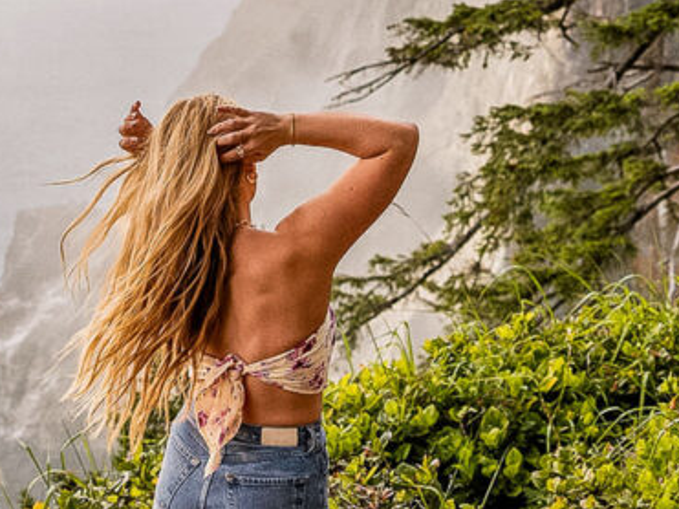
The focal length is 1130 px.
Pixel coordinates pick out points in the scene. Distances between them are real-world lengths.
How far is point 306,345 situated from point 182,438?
0.31m

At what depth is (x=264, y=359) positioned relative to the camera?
2.04m

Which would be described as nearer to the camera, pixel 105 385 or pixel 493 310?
pixel 105 385

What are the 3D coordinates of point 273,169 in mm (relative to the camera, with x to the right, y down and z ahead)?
(-1830, -2305, 31469)

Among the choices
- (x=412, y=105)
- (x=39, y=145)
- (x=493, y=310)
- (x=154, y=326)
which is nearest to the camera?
(x=154, y=326)

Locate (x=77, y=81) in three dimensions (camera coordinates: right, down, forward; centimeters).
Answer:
(-1056, -690, 4609)

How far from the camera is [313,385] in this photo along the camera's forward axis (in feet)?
6.78

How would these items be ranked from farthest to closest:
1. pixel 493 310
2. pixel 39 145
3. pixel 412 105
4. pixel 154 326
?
pixel 39 145, pixel 412 105, pixel 493 310, pixel 154 326

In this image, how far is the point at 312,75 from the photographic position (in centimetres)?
3386

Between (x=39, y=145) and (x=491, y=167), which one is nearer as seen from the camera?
(x=491, y=167)

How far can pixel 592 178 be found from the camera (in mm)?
7085

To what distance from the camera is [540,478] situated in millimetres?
3658

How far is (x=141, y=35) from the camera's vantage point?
43491 millimetres

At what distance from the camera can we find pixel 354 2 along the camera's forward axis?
114ft

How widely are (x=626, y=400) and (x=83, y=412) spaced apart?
8.00ft

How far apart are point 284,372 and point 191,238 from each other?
0.29 m

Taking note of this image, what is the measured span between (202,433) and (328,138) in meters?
0.59

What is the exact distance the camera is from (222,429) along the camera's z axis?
79.9 inches

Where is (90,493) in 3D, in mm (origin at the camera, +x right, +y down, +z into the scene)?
(-731, 701, 3264)

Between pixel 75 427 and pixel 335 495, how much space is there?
75 cm

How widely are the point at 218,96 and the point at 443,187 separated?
23541 mm

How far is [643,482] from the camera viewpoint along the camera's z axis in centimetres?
321
